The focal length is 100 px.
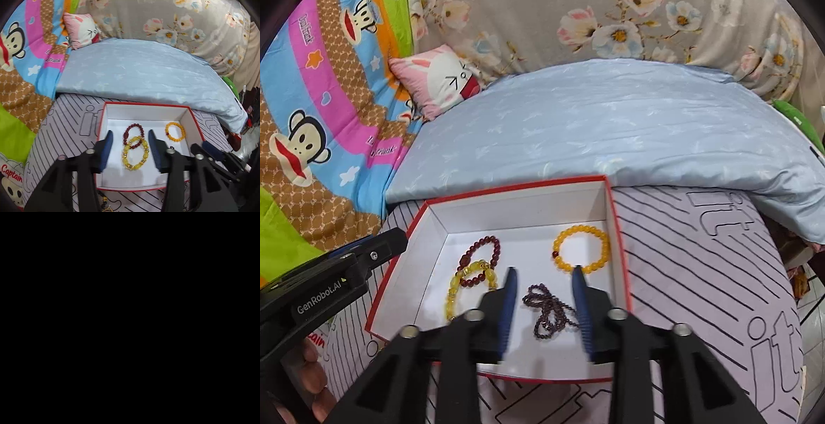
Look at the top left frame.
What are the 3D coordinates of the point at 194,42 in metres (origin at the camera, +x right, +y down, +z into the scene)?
(0.667, -0.654, 0.732)

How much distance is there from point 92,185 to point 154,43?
3.398 ft

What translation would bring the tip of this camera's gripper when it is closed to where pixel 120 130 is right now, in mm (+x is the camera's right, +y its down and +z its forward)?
(-24, 27, 117)

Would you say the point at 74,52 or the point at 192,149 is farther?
the point at 74,52

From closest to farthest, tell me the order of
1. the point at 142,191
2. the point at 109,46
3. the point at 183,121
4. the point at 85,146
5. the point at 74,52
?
1. the point at 142,191
2. the point at 85,146
3. the point at 183,121
4. the point at 74,52
5. the point at 109,46

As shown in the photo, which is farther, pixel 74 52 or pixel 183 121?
pixel 74 52

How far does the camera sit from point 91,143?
0.697 feet

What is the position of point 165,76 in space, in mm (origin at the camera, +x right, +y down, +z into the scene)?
(155, -128, 408)

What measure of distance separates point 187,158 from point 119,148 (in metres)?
0.172

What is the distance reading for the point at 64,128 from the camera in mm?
224

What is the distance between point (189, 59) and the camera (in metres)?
0.760

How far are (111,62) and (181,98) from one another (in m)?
0.352

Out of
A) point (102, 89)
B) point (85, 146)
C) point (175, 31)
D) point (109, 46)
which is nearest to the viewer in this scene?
point (85, 146)

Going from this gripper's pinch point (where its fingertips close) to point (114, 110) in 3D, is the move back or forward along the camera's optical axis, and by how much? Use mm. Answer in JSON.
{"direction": "forward", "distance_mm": 114}

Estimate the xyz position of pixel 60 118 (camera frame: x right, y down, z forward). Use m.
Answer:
(-0.206, 0.037, 0.243)

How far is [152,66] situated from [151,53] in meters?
0.229

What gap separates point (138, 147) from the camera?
22.0cm

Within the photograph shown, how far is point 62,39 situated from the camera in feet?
1.453

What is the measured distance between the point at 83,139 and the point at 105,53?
1.638 ft

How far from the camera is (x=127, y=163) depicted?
0.620 ft

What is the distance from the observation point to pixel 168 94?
31.8 centimetres

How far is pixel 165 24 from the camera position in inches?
25.91

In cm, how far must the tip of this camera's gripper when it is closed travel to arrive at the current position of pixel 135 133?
12.0

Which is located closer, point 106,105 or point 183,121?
point 106,105

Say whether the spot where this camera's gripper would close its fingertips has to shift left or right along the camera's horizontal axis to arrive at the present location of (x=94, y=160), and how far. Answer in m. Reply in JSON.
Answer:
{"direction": "left", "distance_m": 0.027}

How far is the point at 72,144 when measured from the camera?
0.656ft

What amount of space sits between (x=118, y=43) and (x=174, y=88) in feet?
2.109
